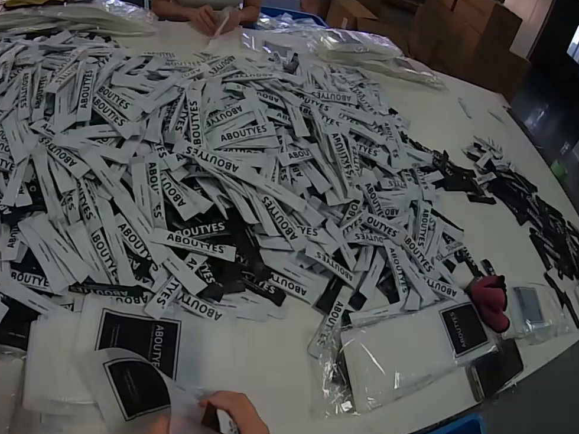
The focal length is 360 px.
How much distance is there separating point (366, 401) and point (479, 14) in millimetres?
3439

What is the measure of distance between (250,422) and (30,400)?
26.3 centimetres

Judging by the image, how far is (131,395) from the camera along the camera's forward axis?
0.348 meters

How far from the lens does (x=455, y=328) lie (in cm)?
54.3

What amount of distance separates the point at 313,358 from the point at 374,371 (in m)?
0.091

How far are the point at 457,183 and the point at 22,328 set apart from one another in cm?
96.2

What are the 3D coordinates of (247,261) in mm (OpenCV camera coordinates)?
(-61, 64, 523)

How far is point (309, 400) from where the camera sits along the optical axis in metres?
0.449

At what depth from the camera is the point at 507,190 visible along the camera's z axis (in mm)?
948

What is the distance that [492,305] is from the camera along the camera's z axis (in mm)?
571

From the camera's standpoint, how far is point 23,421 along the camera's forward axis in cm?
28.9

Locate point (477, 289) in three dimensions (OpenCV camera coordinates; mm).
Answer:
(363, 131, 605)

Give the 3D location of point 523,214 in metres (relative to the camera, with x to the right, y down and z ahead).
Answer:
(0.736, -0.001, 0.945)

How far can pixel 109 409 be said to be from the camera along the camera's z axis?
339mm

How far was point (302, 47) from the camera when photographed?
3.625ft

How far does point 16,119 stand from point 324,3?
3.237 meters

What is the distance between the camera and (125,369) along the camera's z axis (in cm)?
34.7
